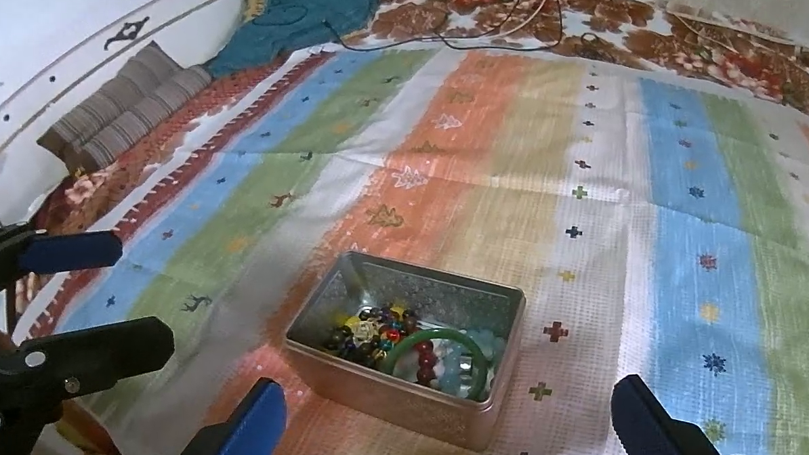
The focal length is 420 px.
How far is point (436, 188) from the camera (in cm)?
45.2
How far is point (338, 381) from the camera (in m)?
0.26
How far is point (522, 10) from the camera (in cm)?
82.9
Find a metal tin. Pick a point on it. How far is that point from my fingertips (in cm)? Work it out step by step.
Where the fingertips would meet: at (458, 386), depth ≈ 12.9 cm
Metal tin: at (360, 282), depth ≈ 32.9 cm
Forward = object depth − fingertip depth = 32.9 − 12.9 = 20.0 cm
Right of the fingertips ≈ -7.7 cm
Down from the fingertips ≈ -2.7 cm
Straight-line distance = √(forward² + right² + down²) = √(20.0² + (-7.7)² + (-2.7)²) = 21.6 cm
